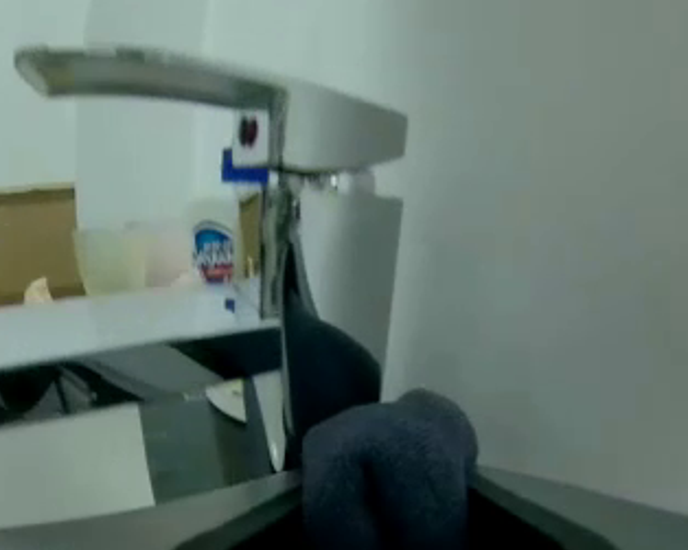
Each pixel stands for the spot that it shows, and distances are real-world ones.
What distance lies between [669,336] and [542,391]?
54mm

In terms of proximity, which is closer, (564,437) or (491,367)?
(564,437)

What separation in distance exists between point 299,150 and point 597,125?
0.321ft

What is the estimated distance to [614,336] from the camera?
0.089m

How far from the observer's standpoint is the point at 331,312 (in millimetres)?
98

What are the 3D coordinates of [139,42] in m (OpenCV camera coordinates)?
(-0.345, -0.383, 0.460)

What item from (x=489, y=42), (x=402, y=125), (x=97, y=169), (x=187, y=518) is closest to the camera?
(x=187, y=518)

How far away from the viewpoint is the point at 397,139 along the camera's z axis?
0.096 metres

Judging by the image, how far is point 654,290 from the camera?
7.8cm

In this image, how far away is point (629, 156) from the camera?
0.082 m

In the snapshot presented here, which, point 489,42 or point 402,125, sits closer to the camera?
point 402,125

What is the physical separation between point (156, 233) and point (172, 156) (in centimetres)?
22.7

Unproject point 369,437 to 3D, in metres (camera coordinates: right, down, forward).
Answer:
(0.006, 0.040, 0.076)

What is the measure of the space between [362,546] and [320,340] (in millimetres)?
56

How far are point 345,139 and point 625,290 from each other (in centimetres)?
10.0

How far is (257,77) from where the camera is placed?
72 mm

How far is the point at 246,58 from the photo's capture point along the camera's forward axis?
1.138ft

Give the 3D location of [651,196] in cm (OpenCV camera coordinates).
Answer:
(9.6, -2.8, 7.8)

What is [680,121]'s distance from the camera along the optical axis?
67 mm

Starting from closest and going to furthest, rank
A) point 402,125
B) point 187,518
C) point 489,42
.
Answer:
point 187,518 < point 402,125 < point 489,42

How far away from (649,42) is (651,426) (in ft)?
0.433

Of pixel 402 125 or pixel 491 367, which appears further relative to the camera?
pixel 491 367

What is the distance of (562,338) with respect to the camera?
0.346 ft
